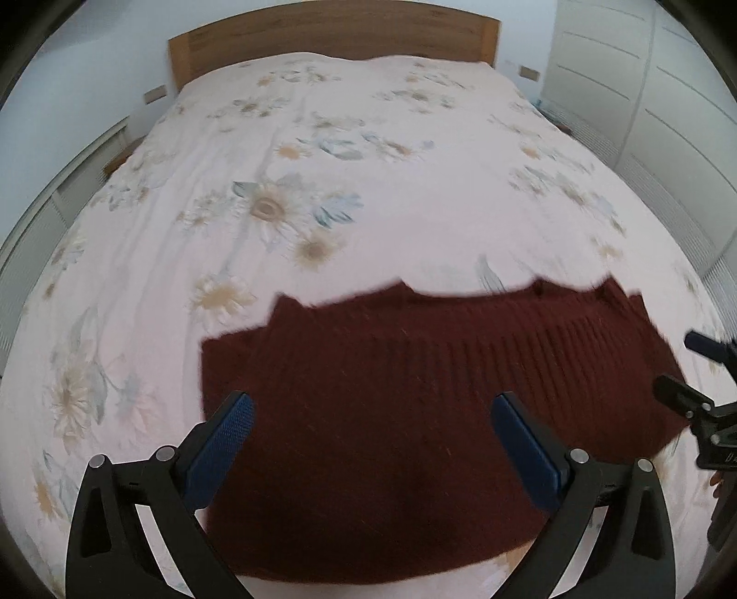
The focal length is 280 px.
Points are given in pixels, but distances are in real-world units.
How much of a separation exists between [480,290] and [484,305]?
0.030 m

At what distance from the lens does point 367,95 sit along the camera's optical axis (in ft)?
2.250

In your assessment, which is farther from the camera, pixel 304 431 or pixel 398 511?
pixel 304 431

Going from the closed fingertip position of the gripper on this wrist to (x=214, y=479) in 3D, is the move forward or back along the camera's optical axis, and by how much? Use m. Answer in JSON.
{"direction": "back", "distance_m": 0.063}

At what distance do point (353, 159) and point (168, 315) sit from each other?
0.367m

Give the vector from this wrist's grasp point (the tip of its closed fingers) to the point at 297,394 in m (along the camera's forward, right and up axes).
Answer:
(0.051, -0.050, -0.022)

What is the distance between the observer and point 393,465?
0.158m

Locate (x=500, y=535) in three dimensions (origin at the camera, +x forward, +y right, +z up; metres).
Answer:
(0.127, 0.084, -0.146)

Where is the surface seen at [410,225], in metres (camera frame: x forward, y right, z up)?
(0.324, 0.047, 0.102)

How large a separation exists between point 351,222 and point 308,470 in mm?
265

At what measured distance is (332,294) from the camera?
26.1cm

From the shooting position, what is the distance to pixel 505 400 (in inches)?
3.70

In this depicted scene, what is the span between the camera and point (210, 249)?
0.965ft

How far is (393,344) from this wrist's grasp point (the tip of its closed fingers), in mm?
77

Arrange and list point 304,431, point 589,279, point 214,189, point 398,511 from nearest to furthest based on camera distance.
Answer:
point 398,511
point 304,431
point 589,279
point 214,189

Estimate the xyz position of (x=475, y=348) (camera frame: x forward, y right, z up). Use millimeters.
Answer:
(204, 79, -28)

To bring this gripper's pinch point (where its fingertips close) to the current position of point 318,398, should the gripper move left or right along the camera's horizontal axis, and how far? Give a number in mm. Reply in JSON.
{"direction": "left", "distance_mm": 35}

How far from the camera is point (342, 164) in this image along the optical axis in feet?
1.359

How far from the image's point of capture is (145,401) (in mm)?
187

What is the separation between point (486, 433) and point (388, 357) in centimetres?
8.8

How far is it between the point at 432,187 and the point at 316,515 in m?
0.407

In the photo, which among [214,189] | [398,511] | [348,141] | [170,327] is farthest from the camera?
[348,141]

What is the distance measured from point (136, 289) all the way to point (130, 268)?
0.055m

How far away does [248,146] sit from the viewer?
47.5 centimetres

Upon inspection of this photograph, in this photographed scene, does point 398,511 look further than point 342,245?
No

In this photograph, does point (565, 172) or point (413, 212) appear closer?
point (413, 212)

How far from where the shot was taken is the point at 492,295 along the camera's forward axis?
262 mm
